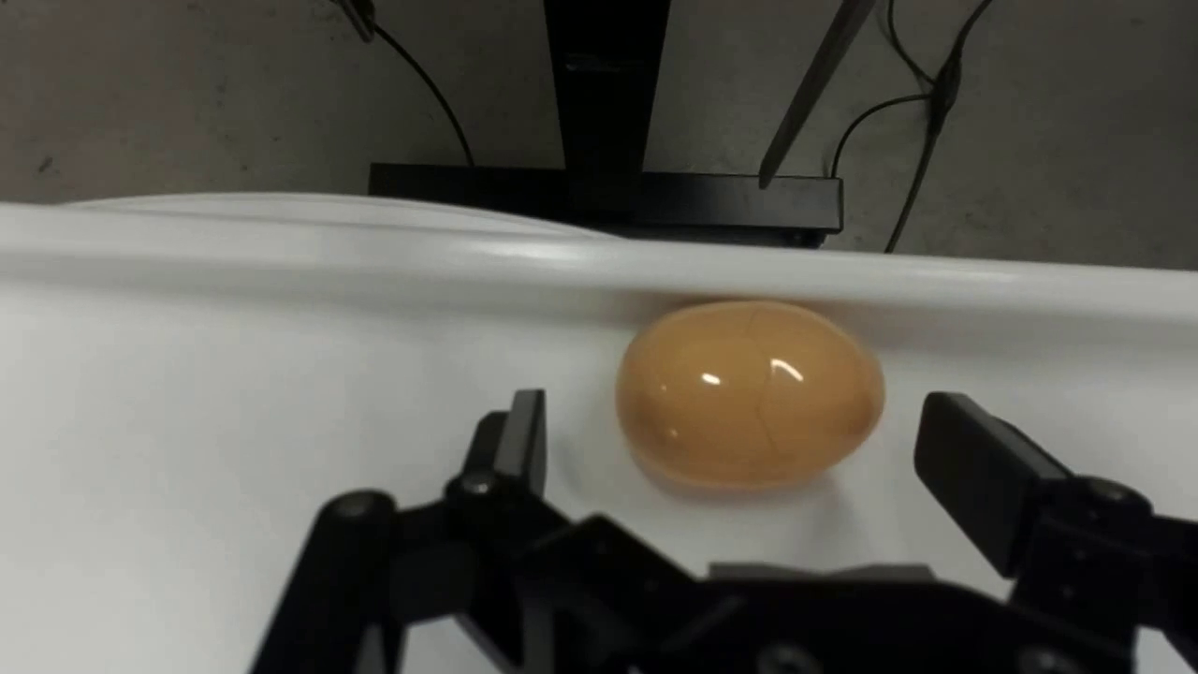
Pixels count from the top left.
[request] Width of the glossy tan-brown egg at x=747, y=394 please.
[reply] 68 millimeters
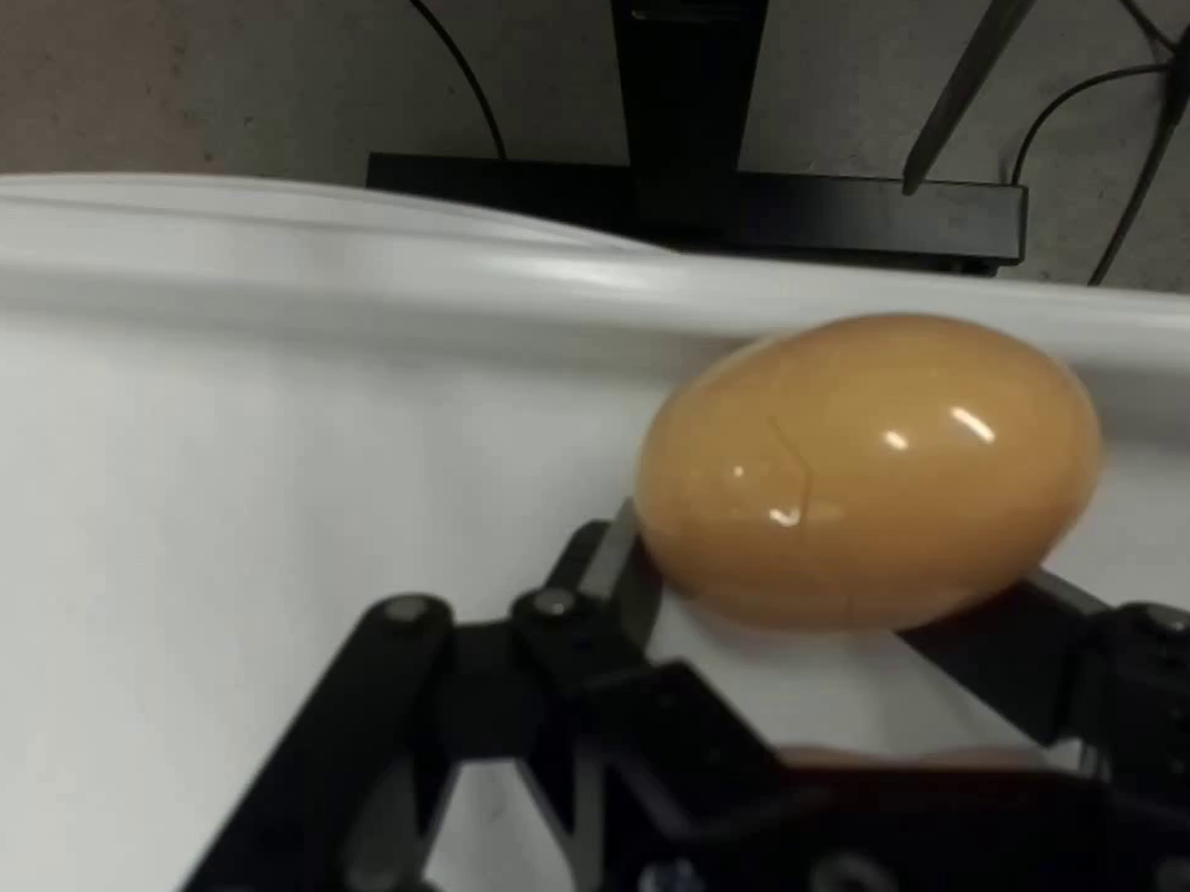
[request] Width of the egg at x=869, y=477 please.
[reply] 46 millimeters
